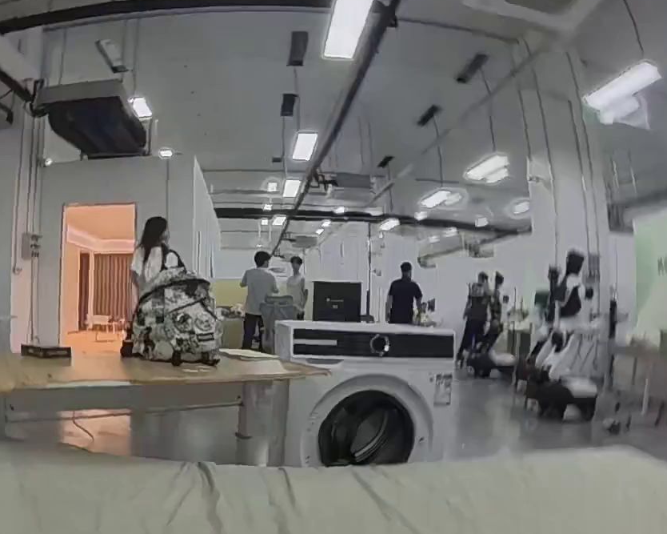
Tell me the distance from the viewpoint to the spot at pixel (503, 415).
Measured from the camera, the spot at pixel (503, 415) is 4.39 m away.
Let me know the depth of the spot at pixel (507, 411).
As far as I can tell, the spot at pixel (507, 411) is 4.62 m from the camera.
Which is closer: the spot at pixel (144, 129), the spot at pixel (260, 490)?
Comparing the spot at pixel (144, 129) and the spot at pixel (260, 490), the smaller distance from the camera belongs to the spot at pixel (260, 490).
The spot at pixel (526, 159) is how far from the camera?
Along the camera's viewing axis, the spot at pixel (526, 159) is 7.91 m out.
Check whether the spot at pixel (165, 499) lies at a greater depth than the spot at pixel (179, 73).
no
